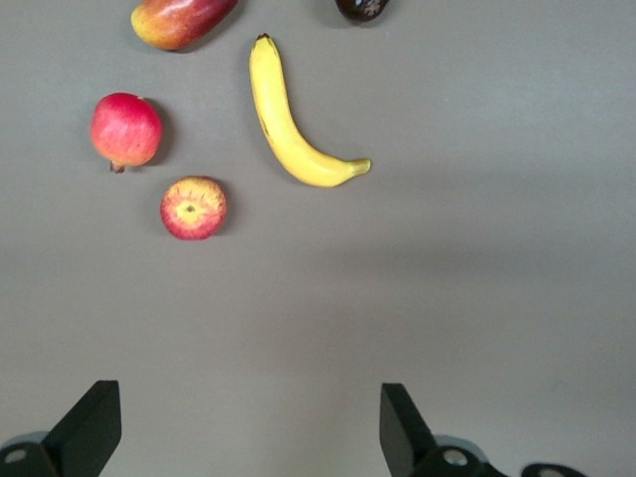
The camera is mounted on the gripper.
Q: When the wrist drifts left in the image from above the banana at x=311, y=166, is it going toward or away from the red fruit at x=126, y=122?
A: toward
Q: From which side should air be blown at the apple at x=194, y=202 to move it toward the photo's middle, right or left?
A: left
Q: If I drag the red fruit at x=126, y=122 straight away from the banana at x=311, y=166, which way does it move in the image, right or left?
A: left
